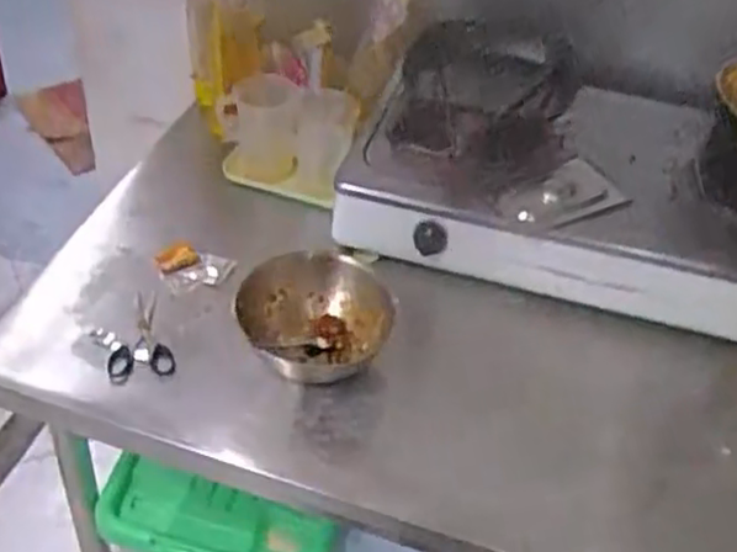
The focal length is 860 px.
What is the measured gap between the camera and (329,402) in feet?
3.289

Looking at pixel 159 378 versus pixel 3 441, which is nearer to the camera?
pixel 159 378

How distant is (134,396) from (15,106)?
1864mm

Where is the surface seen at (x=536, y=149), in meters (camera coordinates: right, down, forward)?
(0.216, -0.162, 1.137)

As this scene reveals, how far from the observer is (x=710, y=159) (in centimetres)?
110.8

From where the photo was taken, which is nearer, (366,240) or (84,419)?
(84,419)

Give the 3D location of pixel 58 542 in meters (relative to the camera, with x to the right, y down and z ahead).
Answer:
(-0.617, 0.531, 1.667)

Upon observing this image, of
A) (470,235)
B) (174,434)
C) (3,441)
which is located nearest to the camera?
(174,434)

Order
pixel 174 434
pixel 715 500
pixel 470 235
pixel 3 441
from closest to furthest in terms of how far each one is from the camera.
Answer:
pixel 174 434 < pixel 715 500 < pixel 470 235 < pixel 3 441

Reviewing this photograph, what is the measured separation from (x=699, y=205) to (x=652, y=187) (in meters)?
0.060

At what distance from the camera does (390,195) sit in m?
1.133

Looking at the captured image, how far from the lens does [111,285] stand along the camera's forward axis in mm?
1106

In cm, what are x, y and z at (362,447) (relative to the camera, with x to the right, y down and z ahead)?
(-0.7, 20.0, 100.0)

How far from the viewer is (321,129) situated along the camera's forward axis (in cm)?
122.5

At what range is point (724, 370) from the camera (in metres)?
1.112

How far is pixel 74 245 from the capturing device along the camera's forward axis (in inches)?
44.03

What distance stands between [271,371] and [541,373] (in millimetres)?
365

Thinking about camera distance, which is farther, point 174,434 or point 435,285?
point 435,285

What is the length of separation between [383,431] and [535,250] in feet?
1.079

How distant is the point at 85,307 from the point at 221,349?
0.688 ft

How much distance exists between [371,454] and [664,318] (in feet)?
1.417

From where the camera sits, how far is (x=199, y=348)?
1008 millimetres

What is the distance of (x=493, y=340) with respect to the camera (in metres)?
1.141
